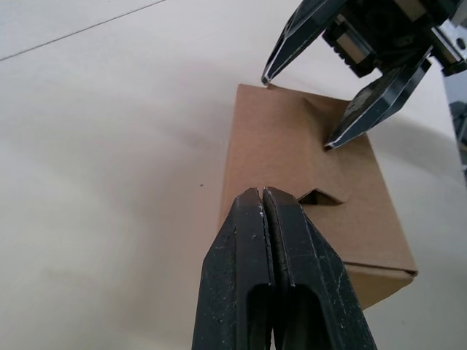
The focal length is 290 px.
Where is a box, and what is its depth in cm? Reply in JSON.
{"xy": [282, 127], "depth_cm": 12.8}
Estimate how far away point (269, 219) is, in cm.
7.5
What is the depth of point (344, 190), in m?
0.112
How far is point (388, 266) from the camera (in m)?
0.096
